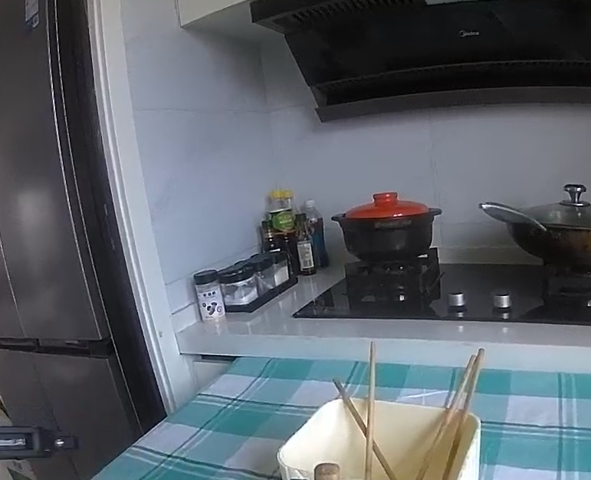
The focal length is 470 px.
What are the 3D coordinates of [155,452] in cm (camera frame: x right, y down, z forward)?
(-21.4, 30.5, 63.0)

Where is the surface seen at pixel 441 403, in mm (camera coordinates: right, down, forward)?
(214, 233, 635)

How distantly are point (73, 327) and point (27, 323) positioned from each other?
0.867 feet

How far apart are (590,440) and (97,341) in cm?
105.1

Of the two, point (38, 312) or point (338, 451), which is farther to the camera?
point (38, 312)

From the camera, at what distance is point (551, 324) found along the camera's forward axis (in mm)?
731

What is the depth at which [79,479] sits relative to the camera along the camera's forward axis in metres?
1.321

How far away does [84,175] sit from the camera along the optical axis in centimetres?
95.4

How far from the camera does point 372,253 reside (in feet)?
3.408

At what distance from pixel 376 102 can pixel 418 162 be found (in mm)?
206

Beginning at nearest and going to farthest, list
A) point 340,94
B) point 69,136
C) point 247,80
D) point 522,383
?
point 522,383 < point 69,136 < point 340,94 < point 247,80

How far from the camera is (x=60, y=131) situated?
98.1 centimetres

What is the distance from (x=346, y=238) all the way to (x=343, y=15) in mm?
552

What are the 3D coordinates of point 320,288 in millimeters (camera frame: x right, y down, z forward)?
(63, 121, 1168)

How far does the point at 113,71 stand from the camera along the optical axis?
89.0 cm

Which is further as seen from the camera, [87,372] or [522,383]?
[87,372]

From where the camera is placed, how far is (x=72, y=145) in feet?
3.139

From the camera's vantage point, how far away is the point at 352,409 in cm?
44.4

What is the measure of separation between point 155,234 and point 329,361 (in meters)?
0.461

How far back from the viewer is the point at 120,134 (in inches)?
35.82

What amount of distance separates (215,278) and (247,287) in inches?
3.71

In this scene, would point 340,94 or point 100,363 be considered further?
point 340,94

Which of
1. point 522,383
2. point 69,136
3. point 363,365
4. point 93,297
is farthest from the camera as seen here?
point 93,297
